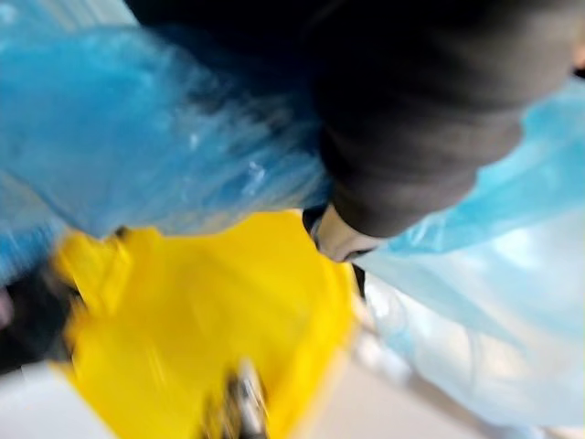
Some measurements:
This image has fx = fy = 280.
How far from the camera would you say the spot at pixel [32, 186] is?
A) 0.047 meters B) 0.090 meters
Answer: B
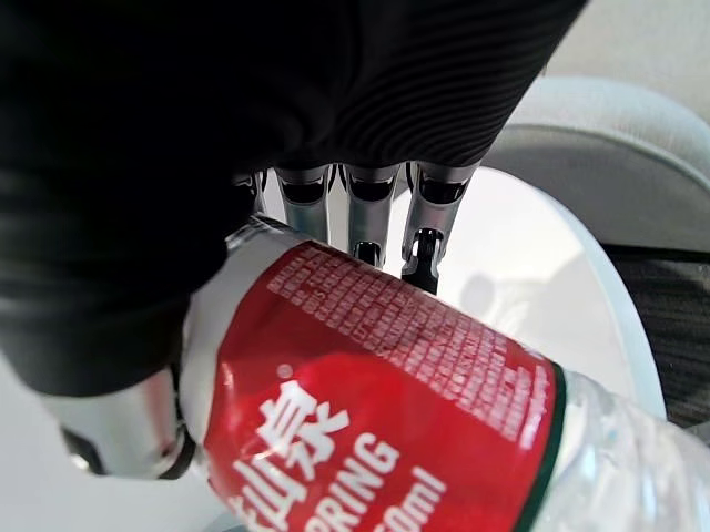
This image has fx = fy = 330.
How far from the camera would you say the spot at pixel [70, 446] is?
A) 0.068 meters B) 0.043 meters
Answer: A
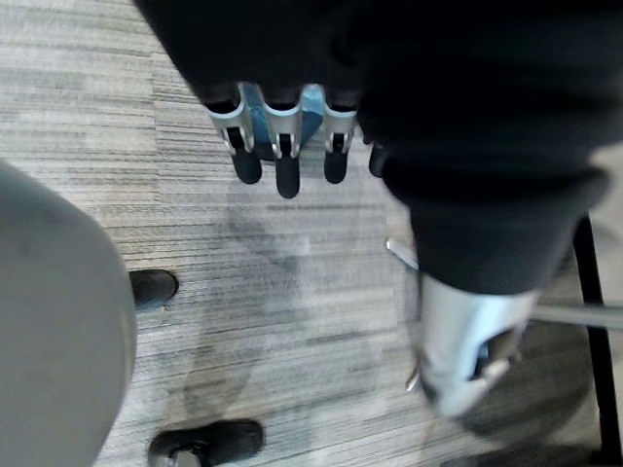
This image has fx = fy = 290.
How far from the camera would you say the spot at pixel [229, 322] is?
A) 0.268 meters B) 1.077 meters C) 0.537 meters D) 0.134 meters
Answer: C
